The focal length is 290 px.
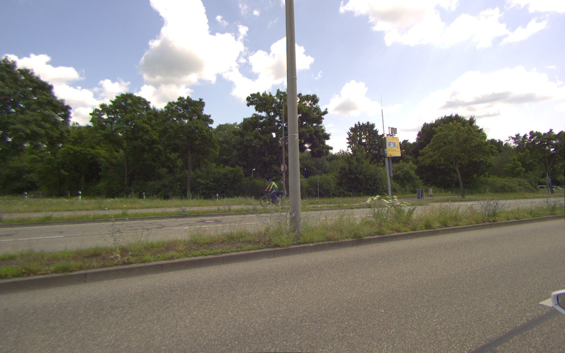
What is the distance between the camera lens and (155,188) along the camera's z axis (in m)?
36.6

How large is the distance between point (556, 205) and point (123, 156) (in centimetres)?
4339

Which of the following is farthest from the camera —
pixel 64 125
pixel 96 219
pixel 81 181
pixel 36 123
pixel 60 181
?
pixel 60 181

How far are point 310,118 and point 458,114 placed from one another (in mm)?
30152

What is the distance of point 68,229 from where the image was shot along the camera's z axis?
913 cm

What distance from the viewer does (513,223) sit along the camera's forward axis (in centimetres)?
1020

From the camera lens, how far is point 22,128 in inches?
1029

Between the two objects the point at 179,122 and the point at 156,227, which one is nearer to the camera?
the point at 156,227

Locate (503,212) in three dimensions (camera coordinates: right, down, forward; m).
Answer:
(7.96, 1.19, 10.56)

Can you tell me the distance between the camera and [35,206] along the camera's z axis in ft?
47.6

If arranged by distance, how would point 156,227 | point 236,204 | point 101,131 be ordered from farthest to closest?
point 101,131 > point 236,204 > point 156,227

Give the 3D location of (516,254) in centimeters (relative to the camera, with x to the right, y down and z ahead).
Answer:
(473, 149, 591)

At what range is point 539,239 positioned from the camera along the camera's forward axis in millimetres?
7420

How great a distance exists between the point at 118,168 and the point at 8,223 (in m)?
35.5

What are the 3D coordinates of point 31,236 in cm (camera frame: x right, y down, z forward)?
(-676, 148, 773)

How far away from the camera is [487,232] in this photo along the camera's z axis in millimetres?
8453

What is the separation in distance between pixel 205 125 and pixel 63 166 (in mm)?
36499

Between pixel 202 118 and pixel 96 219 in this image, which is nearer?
pixel 96 219

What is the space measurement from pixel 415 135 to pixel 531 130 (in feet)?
60.2

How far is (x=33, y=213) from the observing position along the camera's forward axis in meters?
13.0

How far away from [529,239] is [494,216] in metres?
2.83

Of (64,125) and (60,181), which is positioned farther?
(60,181)

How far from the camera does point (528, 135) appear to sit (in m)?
47.2
